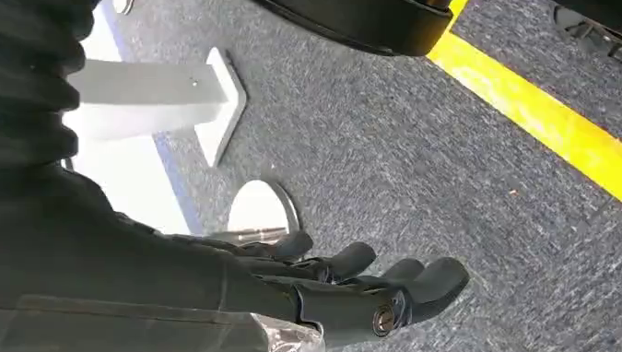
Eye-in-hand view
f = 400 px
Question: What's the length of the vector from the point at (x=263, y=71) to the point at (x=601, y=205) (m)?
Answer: 0.804m

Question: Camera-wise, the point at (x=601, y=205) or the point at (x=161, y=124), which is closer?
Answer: the point at (x=601, y=205)

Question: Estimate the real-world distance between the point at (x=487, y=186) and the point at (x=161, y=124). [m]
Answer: 0.850m

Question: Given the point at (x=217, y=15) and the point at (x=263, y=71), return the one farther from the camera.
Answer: the point at (x=217, y=15)

